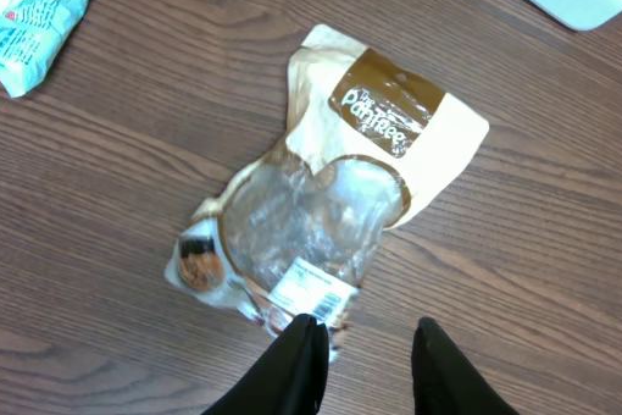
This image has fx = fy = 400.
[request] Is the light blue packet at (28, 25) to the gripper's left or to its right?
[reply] Left for the light blue packet at (28, 25).
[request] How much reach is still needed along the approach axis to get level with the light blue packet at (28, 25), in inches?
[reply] Approximately 7.8 in.
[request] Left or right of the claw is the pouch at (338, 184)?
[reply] Left, no doubt.
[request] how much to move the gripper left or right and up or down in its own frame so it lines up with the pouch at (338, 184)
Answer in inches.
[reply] It's 0.7 in left and 1.9 in down in the gripper's frame.
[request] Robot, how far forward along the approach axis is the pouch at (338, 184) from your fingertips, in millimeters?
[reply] 192 mm.
